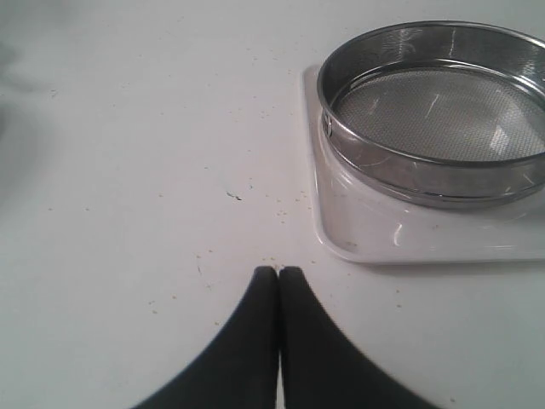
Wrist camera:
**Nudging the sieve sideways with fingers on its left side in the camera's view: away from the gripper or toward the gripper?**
Away from the gripper

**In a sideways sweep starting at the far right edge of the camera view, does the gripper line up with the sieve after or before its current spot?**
Before

